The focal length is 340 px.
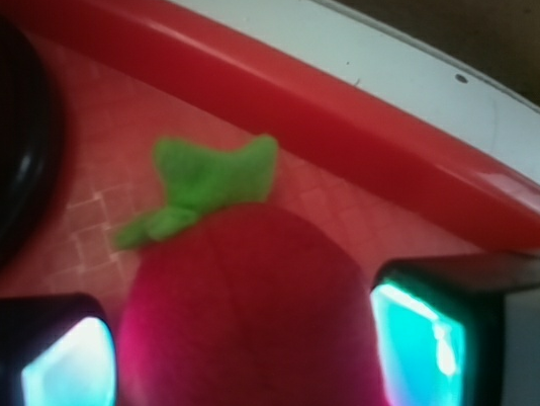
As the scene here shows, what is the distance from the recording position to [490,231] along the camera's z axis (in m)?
0.092

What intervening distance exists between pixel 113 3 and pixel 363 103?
0.066 m

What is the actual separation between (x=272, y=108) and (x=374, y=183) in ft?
0.112

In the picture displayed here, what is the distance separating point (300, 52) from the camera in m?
0.108

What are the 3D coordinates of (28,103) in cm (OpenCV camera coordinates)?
(-5.4, -2.2, 6.8)

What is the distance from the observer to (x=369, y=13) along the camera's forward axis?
120mm

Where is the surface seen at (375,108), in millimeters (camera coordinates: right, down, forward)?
(26, -23, 81)

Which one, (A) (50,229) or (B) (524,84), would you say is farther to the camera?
(B) (524,84)

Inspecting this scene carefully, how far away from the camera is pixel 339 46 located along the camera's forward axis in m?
0.111

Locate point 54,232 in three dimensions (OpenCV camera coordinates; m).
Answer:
(-0.052, 0.007, 0.076)

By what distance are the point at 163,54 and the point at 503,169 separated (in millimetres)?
91

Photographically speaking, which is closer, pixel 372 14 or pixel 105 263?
pixel 105 263

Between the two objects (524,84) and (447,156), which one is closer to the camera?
(447,156)

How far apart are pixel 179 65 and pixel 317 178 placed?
47mm

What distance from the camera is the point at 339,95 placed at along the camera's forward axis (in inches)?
3.16

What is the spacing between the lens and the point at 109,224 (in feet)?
0.260

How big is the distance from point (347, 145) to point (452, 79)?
6.1 cm

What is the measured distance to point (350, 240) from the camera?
0.090m

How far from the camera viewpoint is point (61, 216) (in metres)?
0.077

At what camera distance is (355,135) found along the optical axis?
0.082 m
